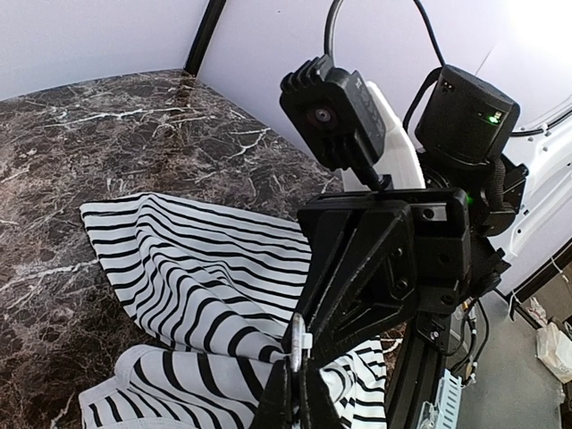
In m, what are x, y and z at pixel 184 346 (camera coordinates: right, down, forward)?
(-0.080, 0.110, 0.229)

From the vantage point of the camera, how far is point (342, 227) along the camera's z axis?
0.506 ft

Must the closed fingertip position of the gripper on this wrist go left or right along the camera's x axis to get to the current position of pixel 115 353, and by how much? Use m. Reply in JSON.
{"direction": "left", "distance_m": 0.144}

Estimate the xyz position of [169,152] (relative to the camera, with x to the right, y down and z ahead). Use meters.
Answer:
(-0.170, -0.092, 0.438)

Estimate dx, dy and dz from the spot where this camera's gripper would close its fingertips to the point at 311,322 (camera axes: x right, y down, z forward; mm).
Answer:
(10, -8, 32)

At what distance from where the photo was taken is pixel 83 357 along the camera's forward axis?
0.200m

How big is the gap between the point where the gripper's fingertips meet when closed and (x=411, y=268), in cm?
9.0

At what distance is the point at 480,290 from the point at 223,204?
383 millimetres

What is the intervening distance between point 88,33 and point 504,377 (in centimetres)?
99.7

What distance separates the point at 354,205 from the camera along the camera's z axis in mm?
166

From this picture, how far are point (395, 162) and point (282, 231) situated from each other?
27.7 centimetres

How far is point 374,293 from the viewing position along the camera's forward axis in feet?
0.506

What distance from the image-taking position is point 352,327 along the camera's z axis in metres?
0.138

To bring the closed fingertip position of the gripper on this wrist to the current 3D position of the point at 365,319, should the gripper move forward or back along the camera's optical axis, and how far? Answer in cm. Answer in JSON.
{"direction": "forward", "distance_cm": 5.2}

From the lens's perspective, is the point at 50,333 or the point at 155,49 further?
the point at 155,49

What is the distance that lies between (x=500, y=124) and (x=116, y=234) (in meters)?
0.361

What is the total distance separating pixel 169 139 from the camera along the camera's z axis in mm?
458

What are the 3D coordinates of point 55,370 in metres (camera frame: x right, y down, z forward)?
(-0.183, 0.127, 0.179)

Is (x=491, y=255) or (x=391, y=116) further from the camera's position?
(x=491, y=255)

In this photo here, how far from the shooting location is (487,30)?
412 millimetres

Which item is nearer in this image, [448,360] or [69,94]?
[448,360]

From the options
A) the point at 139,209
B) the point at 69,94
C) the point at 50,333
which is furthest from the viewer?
the point at 69,94

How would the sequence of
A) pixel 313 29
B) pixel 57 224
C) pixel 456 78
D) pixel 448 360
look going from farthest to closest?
pixel 313 29 > pixel 448 360 > pixel 57 224 > pixel 456 78

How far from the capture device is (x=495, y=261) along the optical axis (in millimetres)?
340

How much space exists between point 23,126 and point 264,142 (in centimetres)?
43.2

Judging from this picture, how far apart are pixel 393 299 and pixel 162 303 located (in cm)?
19.9

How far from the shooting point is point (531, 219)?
1.022 ft
